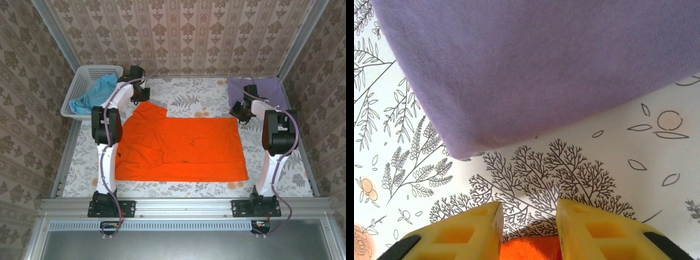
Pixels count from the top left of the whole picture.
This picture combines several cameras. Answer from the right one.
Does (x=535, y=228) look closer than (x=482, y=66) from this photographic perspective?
No

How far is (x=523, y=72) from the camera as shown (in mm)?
74

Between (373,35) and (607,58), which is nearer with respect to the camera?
(607,58)

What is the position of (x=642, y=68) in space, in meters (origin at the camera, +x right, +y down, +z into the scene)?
(0.033, -0.018, 0.061)

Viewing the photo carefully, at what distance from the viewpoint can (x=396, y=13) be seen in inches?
3.13

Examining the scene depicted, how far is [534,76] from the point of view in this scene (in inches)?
2.89

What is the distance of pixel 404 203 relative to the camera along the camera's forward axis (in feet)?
0.42

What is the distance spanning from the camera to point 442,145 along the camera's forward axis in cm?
11.1

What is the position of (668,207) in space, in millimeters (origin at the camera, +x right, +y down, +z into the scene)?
(52, 29, 78)

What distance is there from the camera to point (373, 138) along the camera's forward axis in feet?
0.42

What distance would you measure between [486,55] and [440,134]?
3.5 centimetres

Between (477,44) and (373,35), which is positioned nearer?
(477,44)

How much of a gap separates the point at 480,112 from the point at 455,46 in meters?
0.03

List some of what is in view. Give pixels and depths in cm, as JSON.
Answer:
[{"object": "lavender t-shirt", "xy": [538, 65], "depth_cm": 7.2}]

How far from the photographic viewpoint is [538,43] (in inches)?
2.76

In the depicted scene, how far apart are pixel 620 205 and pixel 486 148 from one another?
2.31 inches

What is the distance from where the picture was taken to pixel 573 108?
73 millimetres
